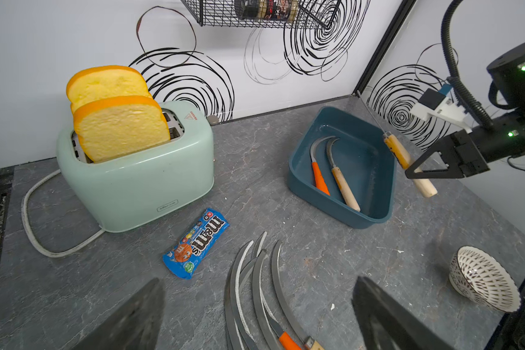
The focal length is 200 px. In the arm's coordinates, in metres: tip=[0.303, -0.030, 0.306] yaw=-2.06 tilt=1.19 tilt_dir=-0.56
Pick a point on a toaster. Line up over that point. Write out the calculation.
Toaster: pixel (133, 188)
Where the gripper would land: (226, 337)
Offset right in the picture ≈ -0.163 m
Offset up in the picture ≈ 0.163 m
Picture right, in the arm's axes = (cos(yaw), sin(yaw)) = (cos(-2.06), sin(-2.06)) = (-0.470, -0.883)
Picture up, in the arm's axes = (-sin(yaw), cos(yaw)) = (0.883, -0.470)
Move = offset right × picture right + offset up × picture up = -0.163 × (-0.470, -0.883) + 0.163 × (0.883, -0.470) = (0.221, 0.067) m
New position = tip + move = (0.303, -0.030) + (0.221, 0.067) = (0.524, 0.037) m
Distance to move = √(0.221² + 0.067²) = 0.231 m
Lined up already (within 0.02 m)? 0.231 ≥ 0.02, so no
